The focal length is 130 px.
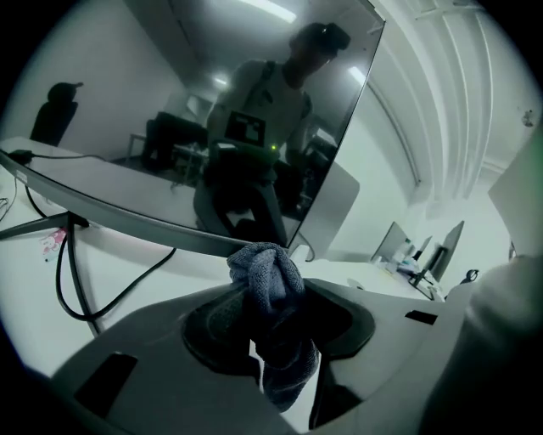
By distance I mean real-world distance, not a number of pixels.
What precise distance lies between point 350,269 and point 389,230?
0.316 m

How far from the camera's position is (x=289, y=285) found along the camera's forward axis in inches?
3.54

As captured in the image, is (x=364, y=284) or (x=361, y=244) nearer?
(x=364, y=284)

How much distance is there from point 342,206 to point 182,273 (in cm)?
38.0

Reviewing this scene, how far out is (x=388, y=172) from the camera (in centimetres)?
77.9

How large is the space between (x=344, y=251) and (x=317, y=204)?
79.6cm

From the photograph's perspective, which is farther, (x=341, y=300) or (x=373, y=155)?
(x=373, y=155)

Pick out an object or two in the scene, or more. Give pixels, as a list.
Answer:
- dark curved monitor (213, 127)
- bunched grey-blue cloth (262, 268)

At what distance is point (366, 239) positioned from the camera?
958 mm

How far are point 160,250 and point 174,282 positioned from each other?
103 mm

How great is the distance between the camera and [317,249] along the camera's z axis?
1.099ft

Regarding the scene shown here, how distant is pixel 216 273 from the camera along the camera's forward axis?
0.237 m

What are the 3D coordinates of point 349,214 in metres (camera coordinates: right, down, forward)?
(0.483, -0.015, 0.755)

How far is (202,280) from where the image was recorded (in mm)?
203

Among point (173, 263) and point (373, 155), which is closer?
point (173, 263)

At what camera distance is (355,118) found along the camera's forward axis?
0.524m

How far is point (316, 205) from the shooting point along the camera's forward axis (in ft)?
0.879

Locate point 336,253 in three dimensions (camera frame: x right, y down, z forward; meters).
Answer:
(0.444, 0.265, 0.853)
